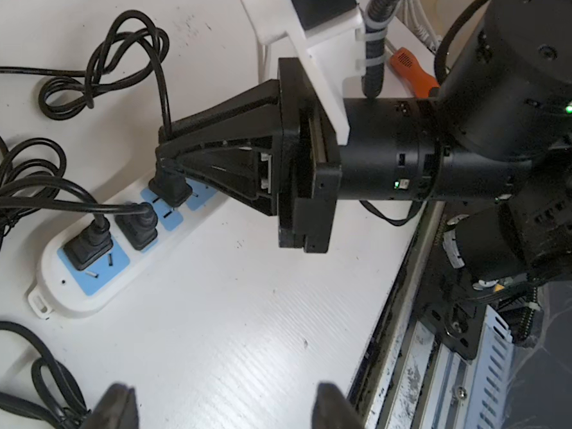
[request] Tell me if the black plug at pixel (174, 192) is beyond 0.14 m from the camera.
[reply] Yes.
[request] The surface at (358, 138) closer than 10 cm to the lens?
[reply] No.
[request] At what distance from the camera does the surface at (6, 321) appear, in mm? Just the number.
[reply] 248
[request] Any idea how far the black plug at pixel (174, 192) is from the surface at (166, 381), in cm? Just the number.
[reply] 11.7
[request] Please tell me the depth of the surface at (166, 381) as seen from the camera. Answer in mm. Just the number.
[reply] 292
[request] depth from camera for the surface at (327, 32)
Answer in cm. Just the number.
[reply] 18.5
